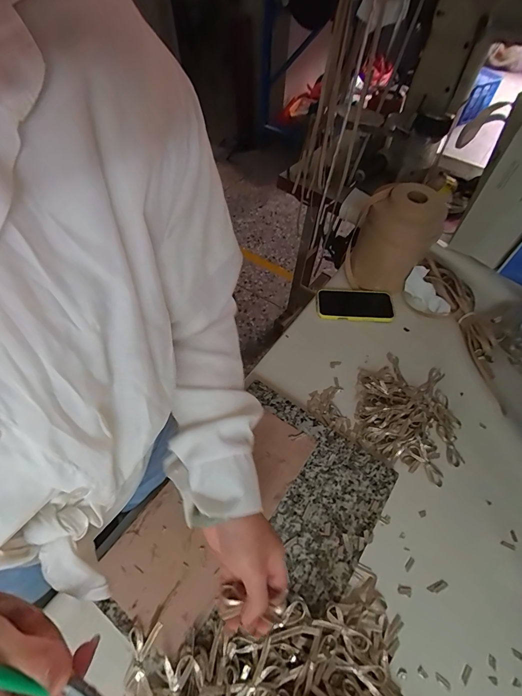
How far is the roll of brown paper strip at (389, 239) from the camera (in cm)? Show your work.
Edge pixels: (419, 183), (373, 291)
True size across the view ≈ 25.0 cm
Size in pixels = √((419 − 373)² + (291 − 183)²) = 117 px
Focal length ≈ 340 px
Depth = focal length × true size ÷ size in pixels = 340 × 25.0 ÷ 117 = 72.6 cm
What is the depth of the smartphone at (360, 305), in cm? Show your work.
Edge pixels: (316, 303), (393, 307)
True size across the view ≈ 17.1 cm
Size in pixels = √((393 − 316)² + (307 − 303)²) = 77 px
Depth = focal length × true size ÷ size in pixels = 340 × 17.1 ÷ 77 = 75.5 cm
